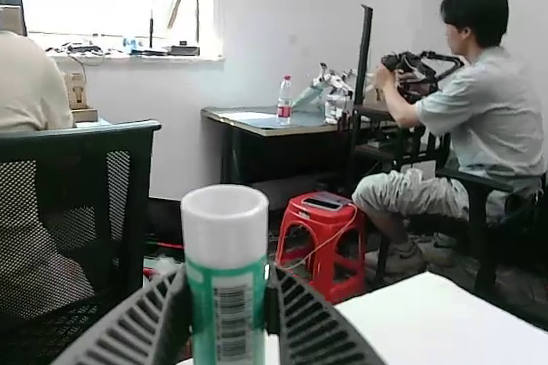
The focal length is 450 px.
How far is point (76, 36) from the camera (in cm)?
219.8
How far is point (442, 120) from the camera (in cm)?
171.8
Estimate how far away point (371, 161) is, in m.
2.26
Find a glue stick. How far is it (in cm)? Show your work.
Location: (224, 299)
Edges: (193, 307), (263, 307)
Size in the image = 263 - 193 = 70 px
Actual size ~ 1.8 cm
Distance = focal length * actual size / size in the image = 450 * 1.8 / 70 = 11.6 cm
